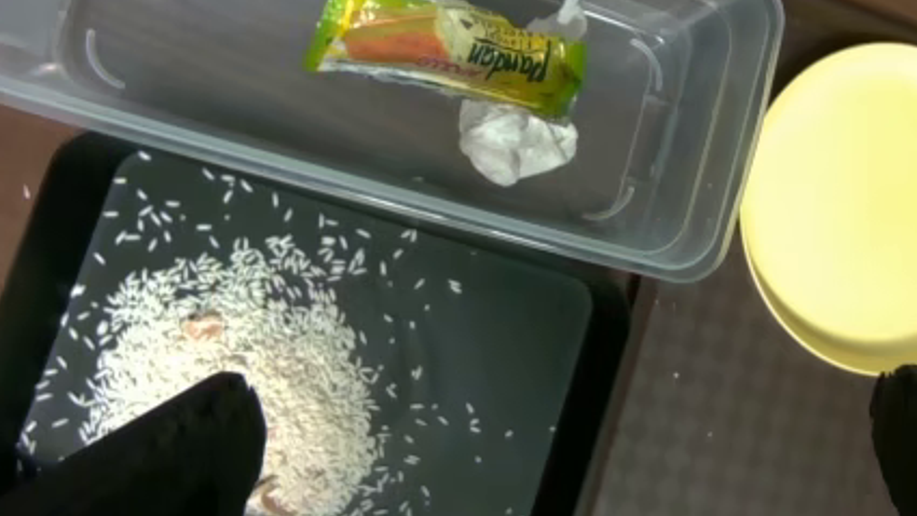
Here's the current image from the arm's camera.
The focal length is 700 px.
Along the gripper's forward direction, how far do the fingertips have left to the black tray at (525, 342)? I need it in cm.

about 22.1 centimetres

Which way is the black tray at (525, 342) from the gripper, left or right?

left

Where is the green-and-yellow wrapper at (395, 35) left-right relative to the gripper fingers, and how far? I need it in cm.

7.9 centimetres left

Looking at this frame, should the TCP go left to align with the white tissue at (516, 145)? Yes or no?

yes

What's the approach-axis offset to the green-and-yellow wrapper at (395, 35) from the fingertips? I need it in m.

about 0.258 metres

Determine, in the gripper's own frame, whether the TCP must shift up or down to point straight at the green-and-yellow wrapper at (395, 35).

down

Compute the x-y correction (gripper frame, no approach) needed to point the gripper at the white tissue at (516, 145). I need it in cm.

2.2 centimetres left; 7.3 centimetres down

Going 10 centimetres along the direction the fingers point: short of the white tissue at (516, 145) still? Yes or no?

yes

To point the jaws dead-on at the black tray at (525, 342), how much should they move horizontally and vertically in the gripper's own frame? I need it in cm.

1.9 centimetres left; 17.9 centimetres down

